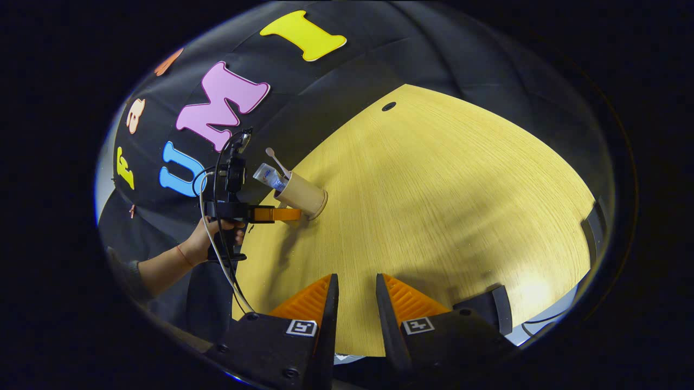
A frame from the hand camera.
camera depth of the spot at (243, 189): 0.787 meters
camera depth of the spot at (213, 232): 0.238 meters
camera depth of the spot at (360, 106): 0.576 meters
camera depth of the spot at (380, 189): 0.291 meters
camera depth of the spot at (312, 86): 0.474 meters
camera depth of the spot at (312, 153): 0.693 meters
